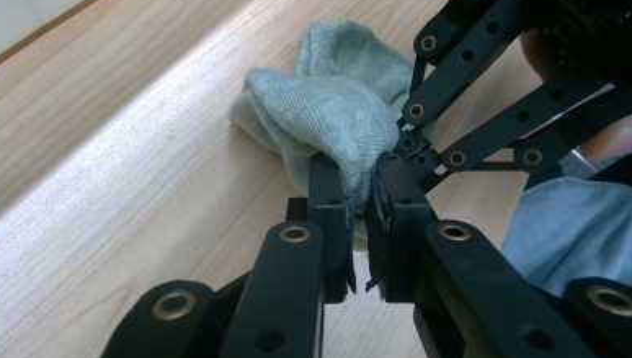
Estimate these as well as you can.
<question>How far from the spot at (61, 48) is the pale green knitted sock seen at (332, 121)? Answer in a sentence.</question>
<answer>The distance from the pale green knitted sock seen at (332, 121) to the spot at (61, 48) is 12.6 centimetres.</answer>
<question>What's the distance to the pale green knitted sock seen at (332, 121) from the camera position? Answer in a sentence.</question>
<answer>Looking through the camera, the pale green knitted sock seen at (332, 121) is about 9.0 centimetres away.</answer>
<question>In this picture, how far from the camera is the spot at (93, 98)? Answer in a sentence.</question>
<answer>The range from the camera to the spot at (93, 98) is 14.3 centimetres.</answer>
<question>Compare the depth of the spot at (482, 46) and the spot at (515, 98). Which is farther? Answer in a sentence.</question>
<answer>Out of the spot at (482, 46) and the spot at (515, 98), the one further from the camera is the spot at (515, 98).</answer>
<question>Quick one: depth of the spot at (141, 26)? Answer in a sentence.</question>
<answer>Looking through the camera, the spot at (141, 26) is about 15.8 centimetres away.</answer>
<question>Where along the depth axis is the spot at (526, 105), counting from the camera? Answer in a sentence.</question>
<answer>The camera is separated from the spot at (526, 105) by 10.6 centimetres.</answer>
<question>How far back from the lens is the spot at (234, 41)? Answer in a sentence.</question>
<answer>By my estimate, the spot at (234, 41) is 16.9 centimetres from the camera.</answer>
